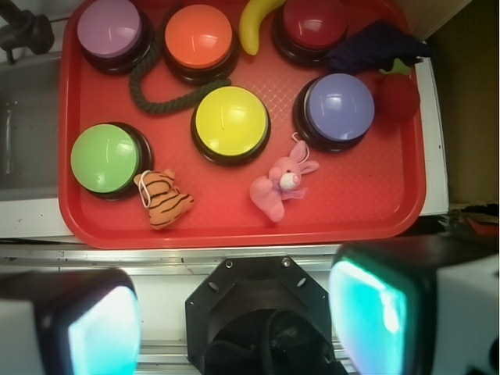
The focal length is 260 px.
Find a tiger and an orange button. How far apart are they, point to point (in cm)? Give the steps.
Tiger: at (164, 201), depth ~ 25.4 cm
Orange button: at (198, 38), depth ~ 26.1 cm
Offset across the image ~ 17.1 cm
Depth offset = 26.1 - 25.4 = 0.7 cm
Total distance = sqrt(offset across the image**2 + depth offset**2) = sqrt(17.1**2 + 0.7**2) = 17.1 cm
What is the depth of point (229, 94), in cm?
26.2
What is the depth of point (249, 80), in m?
0.29
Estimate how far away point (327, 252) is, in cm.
28.7
